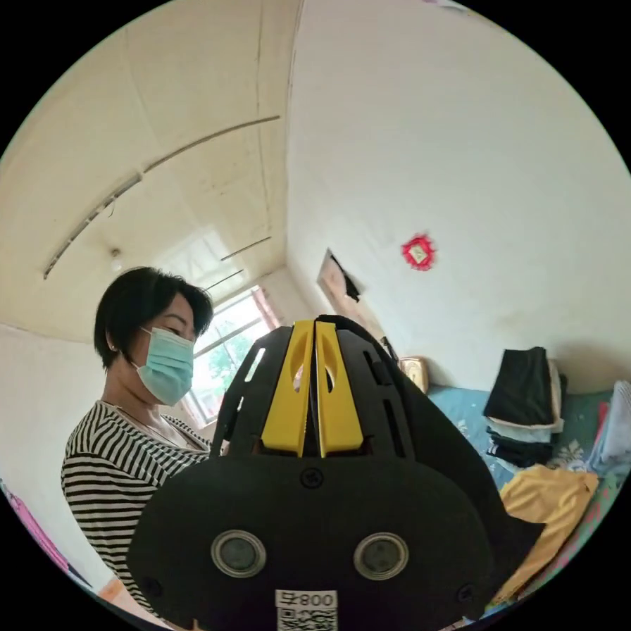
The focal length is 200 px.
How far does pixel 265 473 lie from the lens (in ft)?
0.14

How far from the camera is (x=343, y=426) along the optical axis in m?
0.06

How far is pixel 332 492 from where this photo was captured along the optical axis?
0.04m

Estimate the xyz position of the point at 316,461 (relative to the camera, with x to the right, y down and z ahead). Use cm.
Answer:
(0.0, 4.1, 4.6)

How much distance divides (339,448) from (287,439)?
1.8cm

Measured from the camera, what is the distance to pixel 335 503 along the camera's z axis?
0.119 ft

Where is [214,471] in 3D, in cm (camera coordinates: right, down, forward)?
(-2.9, 4.4, 4.1)

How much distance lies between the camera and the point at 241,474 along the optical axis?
0.04 meters

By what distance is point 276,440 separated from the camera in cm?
5.7

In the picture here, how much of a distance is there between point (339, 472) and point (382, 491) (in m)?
0.01

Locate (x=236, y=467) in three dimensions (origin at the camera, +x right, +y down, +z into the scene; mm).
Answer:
(-22, 42, 43)

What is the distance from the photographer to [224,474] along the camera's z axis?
0.133ft

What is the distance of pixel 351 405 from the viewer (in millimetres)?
69

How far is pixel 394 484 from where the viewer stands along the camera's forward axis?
39 millimetres
